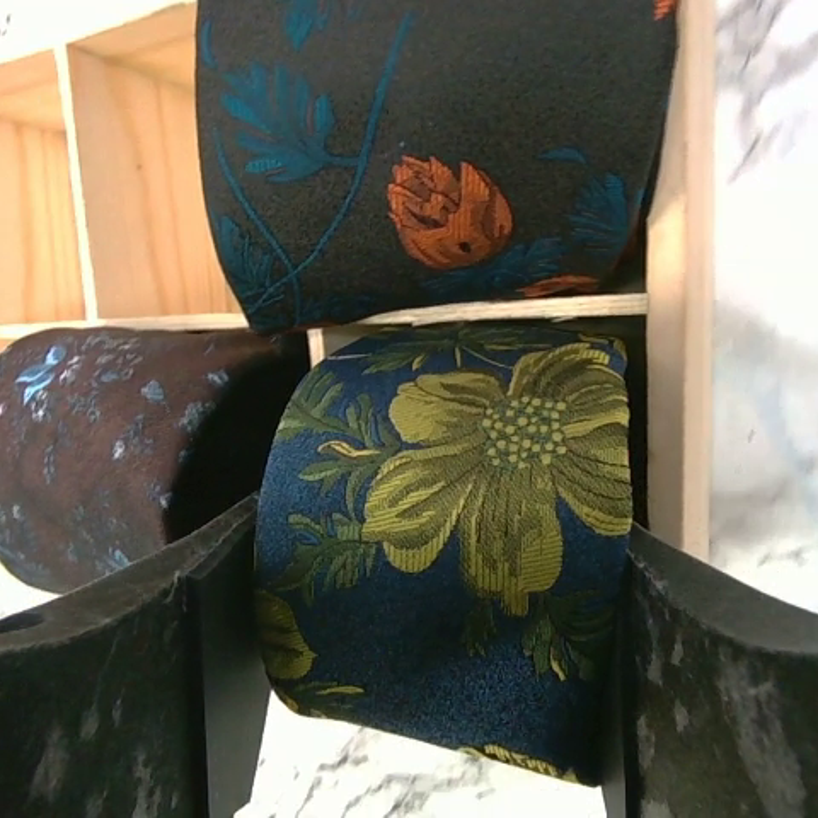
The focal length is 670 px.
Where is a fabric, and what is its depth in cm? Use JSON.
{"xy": [443, 518], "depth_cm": 9.9}
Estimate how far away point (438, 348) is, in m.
0.119
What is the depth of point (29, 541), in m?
0.145
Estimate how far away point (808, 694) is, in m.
0.048
